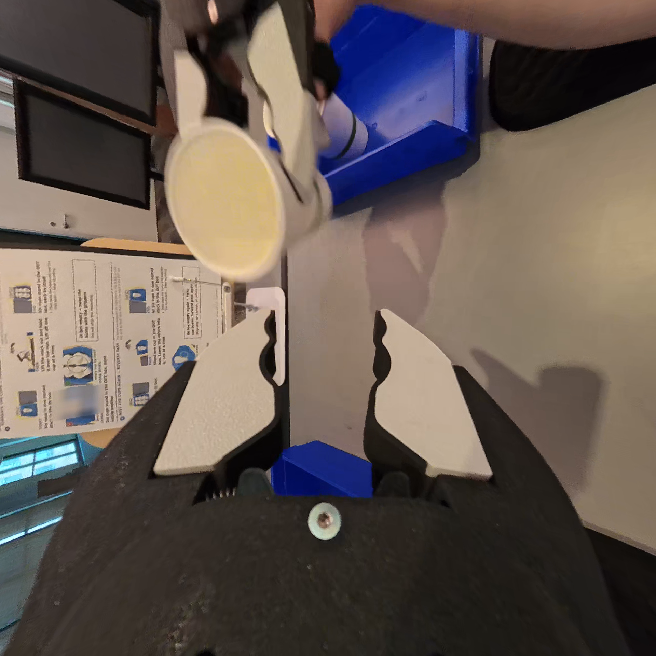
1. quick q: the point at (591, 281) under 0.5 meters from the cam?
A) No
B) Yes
B) Yes
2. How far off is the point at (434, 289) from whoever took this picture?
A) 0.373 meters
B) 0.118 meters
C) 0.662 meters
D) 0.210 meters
A) 0.373 meters
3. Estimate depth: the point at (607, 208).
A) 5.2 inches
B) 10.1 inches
B) 10.1 inches
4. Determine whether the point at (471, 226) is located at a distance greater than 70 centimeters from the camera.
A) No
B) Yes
A) No
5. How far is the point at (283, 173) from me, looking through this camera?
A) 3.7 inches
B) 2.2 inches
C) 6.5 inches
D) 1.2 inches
C) 6.5 inches
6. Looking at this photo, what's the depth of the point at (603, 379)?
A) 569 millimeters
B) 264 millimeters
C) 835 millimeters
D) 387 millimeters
B) 264 millimeters
